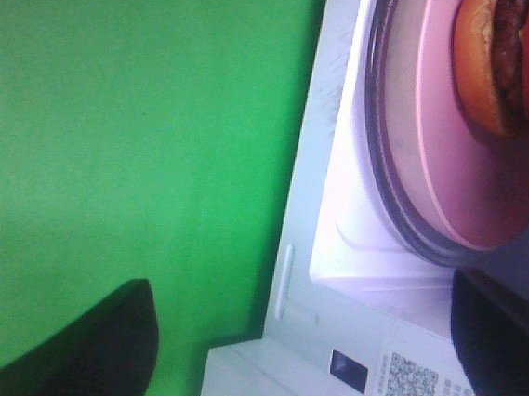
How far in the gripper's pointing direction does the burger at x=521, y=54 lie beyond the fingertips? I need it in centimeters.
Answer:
That'd be 14.9 cm.
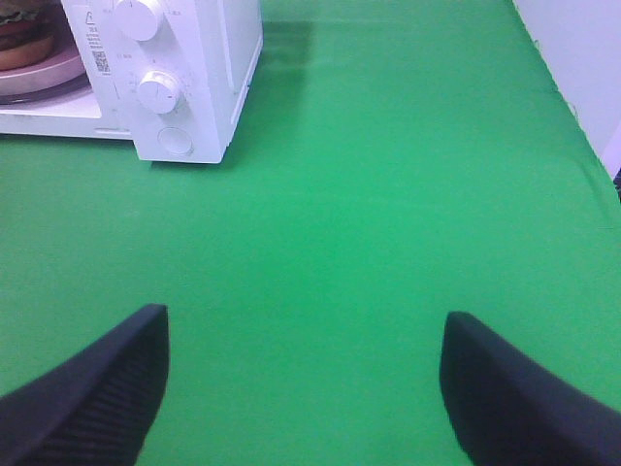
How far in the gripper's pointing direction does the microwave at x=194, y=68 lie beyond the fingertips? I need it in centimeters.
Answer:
That'd be 37.4 cm.
